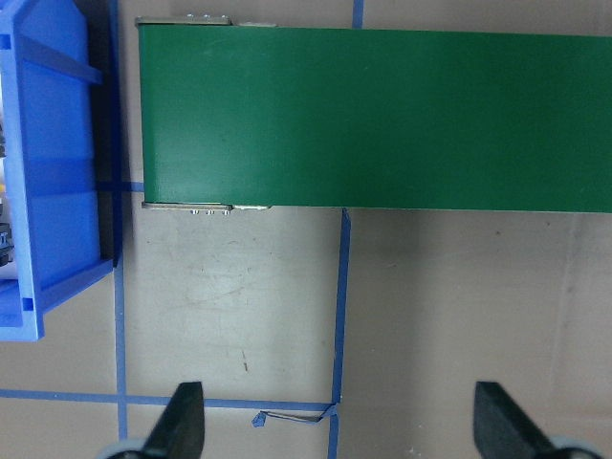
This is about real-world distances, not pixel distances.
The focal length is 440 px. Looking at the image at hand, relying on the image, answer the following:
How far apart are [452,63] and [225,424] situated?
1.436ft

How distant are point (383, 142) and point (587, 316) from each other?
0.31m

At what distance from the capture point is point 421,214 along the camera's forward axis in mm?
463

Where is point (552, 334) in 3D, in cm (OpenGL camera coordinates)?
(26.7, -11.3, -48.4)

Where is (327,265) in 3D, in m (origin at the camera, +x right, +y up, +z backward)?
(0.020, -0.036, -0.471)

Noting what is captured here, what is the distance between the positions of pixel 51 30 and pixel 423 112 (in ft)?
1.04

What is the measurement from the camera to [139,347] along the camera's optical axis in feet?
1.59

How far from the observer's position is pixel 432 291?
476 mm

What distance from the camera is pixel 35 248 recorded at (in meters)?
0.34

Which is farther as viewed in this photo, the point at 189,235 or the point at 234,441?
the point at 234,441

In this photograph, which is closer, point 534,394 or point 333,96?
point 333,96

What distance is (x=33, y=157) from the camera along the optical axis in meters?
0.34

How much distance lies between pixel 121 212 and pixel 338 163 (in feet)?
0.78

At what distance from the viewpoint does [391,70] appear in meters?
0.38

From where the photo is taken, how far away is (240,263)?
1.545 feet

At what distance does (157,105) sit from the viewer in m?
0.38

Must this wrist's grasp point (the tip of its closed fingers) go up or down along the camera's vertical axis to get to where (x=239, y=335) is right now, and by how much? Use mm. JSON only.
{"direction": "down", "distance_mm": 56}

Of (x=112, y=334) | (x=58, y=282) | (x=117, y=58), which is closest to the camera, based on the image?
(x=58, y=282)

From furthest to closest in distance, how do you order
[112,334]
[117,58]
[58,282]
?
[112,334]
[117,58]
[58,282]

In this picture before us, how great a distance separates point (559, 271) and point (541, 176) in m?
0.14

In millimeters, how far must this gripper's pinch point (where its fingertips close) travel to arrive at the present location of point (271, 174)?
256

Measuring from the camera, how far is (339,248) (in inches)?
18.44

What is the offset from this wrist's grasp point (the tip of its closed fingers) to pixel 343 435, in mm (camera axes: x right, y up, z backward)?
(28, -174, -343)

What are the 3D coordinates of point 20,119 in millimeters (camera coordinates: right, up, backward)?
(-206, 80, -316)

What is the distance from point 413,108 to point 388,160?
4.8cm

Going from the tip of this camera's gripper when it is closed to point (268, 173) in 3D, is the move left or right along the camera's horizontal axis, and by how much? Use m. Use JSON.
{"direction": "left", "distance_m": 0.048}

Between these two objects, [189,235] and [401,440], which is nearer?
[189,235]
